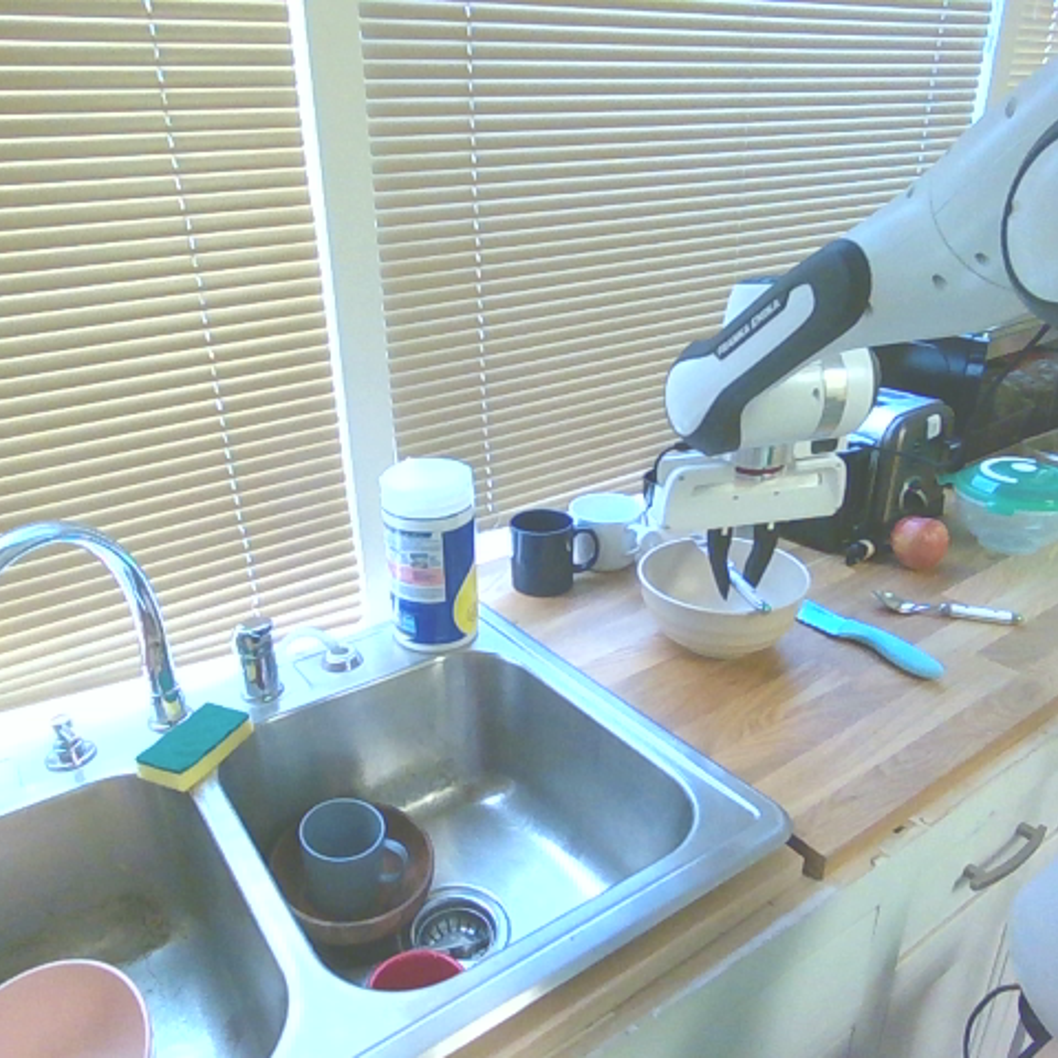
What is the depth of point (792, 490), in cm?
89.7
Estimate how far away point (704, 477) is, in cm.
87.6
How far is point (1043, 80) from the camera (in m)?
0.441
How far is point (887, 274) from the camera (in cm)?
54.5
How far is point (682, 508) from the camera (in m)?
0.889
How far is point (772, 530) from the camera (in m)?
0.925
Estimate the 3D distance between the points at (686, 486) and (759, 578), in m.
0.158
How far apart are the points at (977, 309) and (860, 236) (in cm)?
8.5
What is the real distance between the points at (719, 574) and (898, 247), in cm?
46.2
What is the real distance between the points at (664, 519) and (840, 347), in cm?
32.3
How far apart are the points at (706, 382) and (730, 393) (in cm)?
3.0
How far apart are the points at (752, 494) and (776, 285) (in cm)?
31.7
